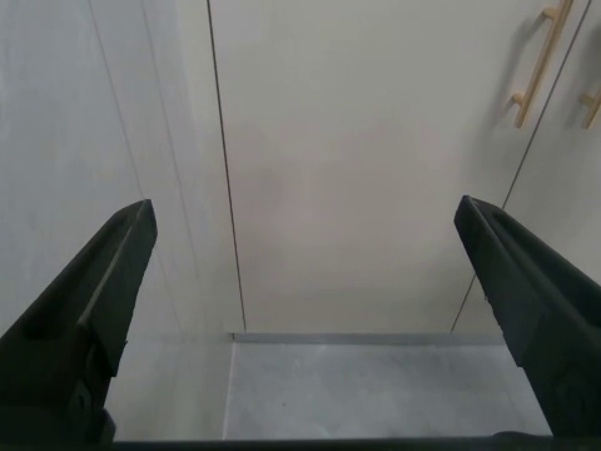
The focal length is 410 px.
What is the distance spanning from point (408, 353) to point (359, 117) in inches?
21.38

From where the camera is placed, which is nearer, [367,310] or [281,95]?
[281,95]

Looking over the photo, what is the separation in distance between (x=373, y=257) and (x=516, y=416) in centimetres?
43.4

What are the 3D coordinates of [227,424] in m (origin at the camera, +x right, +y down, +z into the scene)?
(-0.133, 0.359, 0.718)

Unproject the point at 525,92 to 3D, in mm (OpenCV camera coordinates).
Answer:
(254, -151, 471)

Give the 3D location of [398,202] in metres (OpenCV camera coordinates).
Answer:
(0.133, -0.032, 0.562)

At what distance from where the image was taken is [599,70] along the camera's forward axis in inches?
18.14

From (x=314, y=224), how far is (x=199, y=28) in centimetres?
29.3

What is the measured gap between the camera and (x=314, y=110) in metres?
0.469

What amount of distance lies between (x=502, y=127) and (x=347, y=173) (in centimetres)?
19.2

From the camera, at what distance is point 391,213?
57.4 cm

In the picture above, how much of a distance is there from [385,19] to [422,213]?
0.878 feet

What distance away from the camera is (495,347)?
2.774 feet

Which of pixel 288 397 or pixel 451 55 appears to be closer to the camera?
pixel 451 55

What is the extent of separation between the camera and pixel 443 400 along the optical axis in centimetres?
77.1

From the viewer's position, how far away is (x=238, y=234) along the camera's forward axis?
23.28 inches

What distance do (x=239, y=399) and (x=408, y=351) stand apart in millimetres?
351

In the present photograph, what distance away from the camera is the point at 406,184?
54.4 centimetres

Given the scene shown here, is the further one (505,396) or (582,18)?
(505,396)

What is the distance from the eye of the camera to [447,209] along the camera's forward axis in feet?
1.884

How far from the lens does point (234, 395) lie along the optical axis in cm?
75.1
